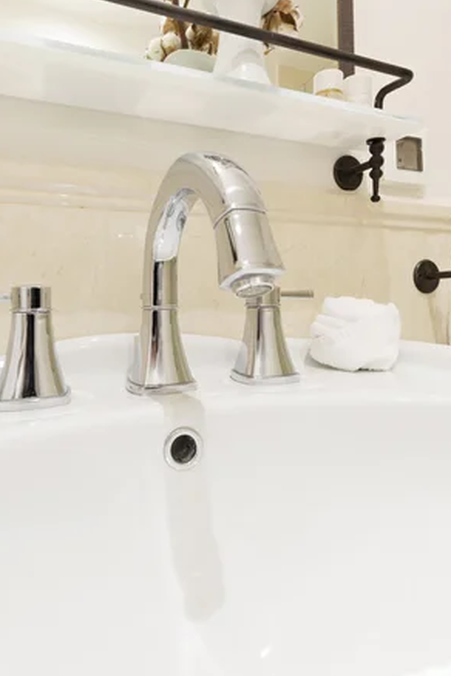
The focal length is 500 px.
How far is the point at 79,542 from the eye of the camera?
1.23ft

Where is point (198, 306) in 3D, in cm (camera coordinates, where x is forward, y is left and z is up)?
(67, 4, 4)

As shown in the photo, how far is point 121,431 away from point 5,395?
0.11 m

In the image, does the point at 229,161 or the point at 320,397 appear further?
the point at 320,397

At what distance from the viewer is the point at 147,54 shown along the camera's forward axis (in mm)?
685

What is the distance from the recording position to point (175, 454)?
419 mm

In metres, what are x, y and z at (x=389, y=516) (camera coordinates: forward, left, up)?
(0.46, -0.14, -0.15)

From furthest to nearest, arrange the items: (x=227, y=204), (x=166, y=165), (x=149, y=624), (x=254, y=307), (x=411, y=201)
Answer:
(x=411, y=201)
(x=166, y=165)
(x=254, y=307)
(x=149, y=624)
(x=227, y=204)

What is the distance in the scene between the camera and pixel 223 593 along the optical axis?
1.40 ft

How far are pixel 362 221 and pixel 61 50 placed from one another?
0.51m

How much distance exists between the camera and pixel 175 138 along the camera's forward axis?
0.66 meters

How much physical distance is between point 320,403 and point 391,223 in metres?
0.48

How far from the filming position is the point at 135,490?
1.32 feet

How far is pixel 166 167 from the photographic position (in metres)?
0.65

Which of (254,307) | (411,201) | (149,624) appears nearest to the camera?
(149,624)

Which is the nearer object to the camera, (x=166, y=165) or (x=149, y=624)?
(x=149, y=624)

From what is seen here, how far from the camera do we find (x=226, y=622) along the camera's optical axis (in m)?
0.42

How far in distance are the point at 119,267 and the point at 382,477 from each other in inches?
14.9

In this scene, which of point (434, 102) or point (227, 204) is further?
point (434, 102)

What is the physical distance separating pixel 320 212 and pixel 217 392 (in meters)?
0.40

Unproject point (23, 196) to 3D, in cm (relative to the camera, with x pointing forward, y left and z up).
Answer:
(56, 24, 17)

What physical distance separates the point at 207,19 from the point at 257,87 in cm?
10

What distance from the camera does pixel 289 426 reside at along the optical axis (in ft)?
1.47
